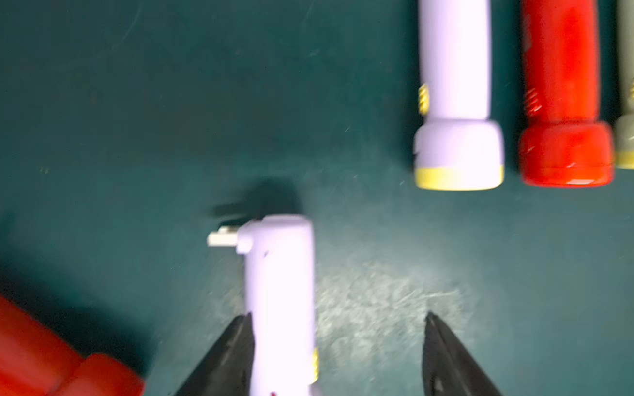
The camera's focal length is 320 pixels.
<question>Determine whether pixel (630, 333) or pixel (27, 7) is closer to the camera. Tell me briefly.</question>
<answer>Pixel (27, 7), by the look of it.</answer>
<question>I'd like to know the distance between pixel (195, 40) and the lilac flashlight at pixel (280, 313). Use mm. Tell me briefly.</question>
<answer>Looks like 143 mm.</answer>
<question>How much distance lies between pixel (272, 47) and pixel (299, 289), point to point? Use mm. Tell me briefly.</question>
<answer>It comes to 125 mm.</answer>
